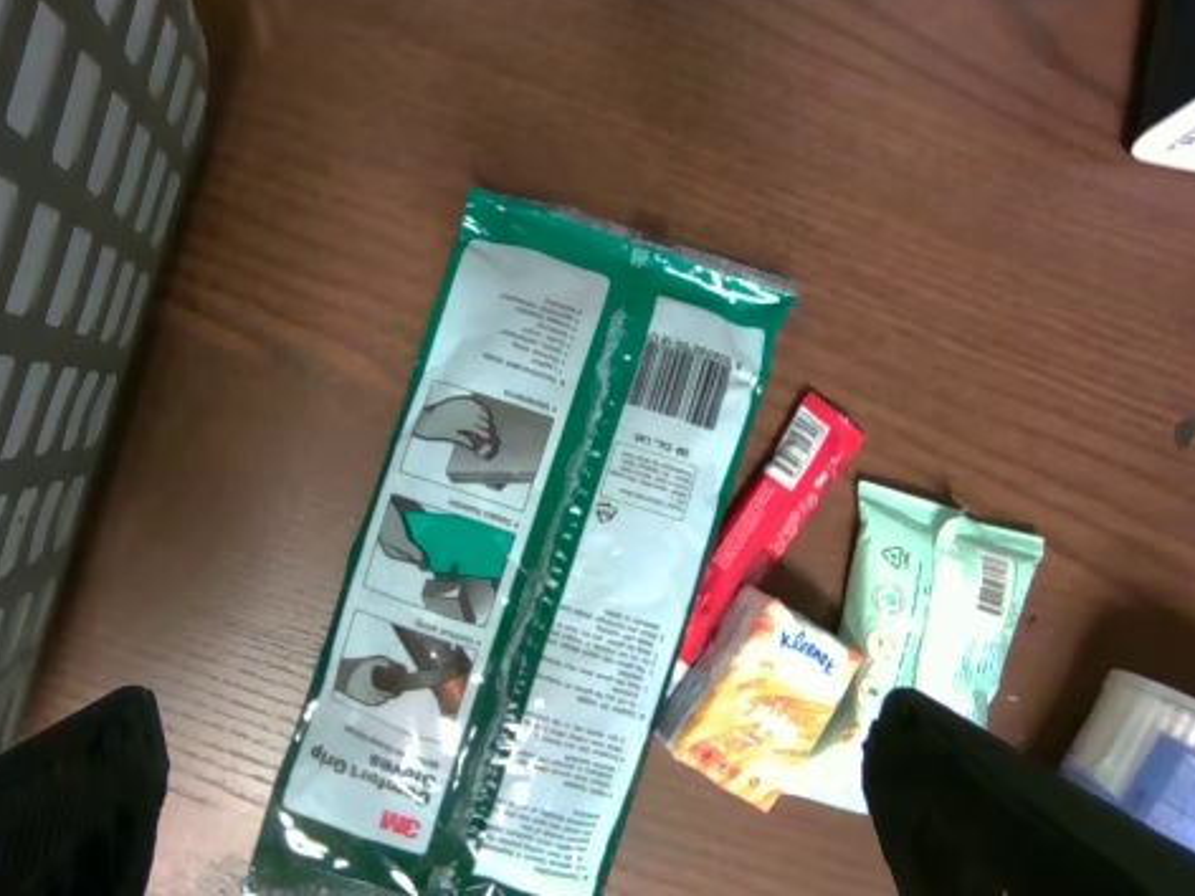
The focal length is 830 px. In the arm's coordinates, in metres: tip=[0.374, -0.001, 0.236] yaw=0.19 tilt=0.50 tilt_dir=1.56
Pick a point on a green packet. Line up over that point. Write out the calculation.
Green packet: at (459, 778)
Spot straight below the gripper: (447, 546)
Offset right in the image ≈ 0.006 m
Offset up in the image ≈ -0.090 m
Image right, in the arm's axes = (cos(yaw), sin(yaw)) = (cos(0.19), sin(0.19)) = (0.982, 0.189)
Image up, in the arm's axes = (-sin(yaw), cos(yaw)) = (-0.189, 0.982)
Move = offset right * image right + offset up * image up = 0.006 * (0.982, 0.189) + (-0.090) * (-0.189, 0.982) = (0.023, -0.087) m
Goal = tip + move = (0.374, -0.001) + (0.023, -0.087) = (0.397, -0.088) m
Distance to move = sqrt(0.023^2 + (-0.087)^2) = 0.090 m
Lined up before the move (within 0.02 m)? 0.090 >= 0.02, so no
